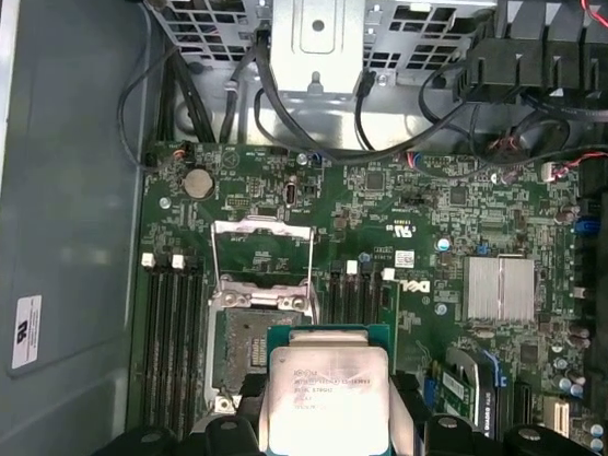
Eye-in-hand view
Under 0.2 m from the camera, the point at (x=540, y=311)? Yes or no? no
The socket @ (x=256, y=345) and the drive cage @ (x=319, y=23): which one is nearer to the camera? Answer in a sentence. The drive cage is closer.
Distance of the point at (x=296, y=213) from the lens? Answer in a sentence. I'd say 0.302 m.
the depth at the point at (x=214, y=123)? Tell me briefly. 0.324 m or so.
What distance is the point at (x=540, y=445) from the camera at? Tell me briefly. Estimated at 0.102 m.
